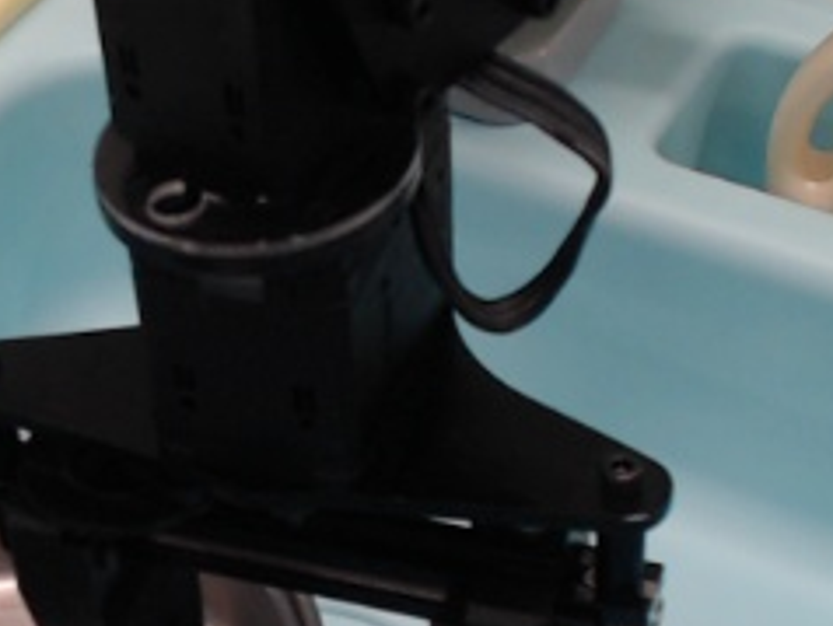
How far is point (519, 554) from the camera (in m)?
0.28
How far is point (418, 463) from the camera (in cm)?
27.8
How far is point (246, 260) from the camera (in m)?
0.24
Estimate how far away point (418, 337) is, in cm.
29.0
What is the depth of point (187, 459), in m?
0.28
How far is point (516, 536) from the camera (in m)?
0.28
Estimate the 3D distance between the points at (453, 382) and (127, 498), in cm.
5.0
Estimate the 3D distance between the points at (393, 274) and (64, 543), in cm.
6.2
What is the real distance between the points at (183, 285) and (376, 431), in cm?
3.5
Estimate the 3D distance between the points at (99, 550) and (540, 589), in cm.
6.3
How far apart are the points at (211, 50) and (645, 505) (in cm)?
8.2
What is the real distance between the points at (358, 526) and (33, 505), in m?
0.05
